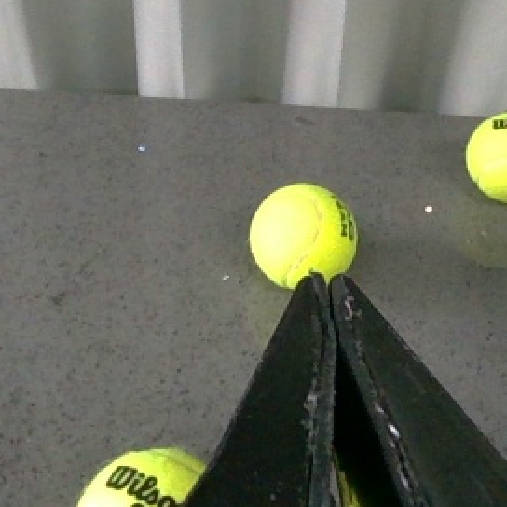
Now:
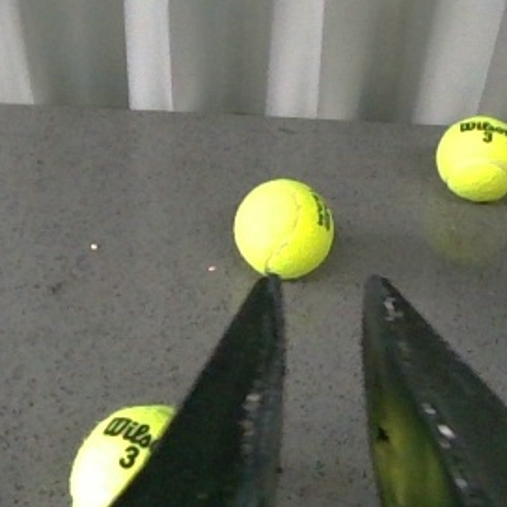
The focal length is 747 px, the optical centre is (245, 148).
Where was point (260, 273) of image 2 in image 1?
[277, 285]
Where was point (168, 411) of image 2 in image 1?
[178, 457]
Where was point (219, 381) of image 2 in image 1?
on the gripper
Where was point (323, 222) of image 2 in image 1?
[346, 233]
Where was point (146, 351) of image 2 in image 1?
[154, 372]
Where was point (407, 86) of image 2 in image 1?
[433, 74]
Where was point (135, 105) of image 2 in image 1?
[144, 91]
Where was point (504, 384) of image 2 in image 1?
out of view
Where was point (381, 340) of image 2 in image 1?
on the gripper
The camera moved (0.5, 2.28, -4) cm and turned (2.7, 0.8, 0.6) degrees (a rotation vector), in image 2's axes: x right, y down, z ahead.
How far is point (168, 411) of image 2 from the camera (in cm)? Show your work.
Match in image 1: (178, 457)
Lens distortion: small
With the camera's turn undone = (178, 457) rotated by (-2.7, -0.8, -0.6) degrees = (169, 500)
Disparity in y = 500 - 411 = 89 px
Pixels from centre = 500 - 148 = 352 px
Depth = (focal length · move down - pixels from centre · move ahead) / disparity = (747 · 2.28 - 352 · (-4)) / 89 = (1703.16 - (-1408)) / 89 = 3111.16 / 89 = 35.0 cm
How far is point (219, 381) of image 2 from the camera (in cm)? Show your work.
Match in image 1: it moves with the camera, so can't triangulate
Depth by eye ≈ 7.6 cm
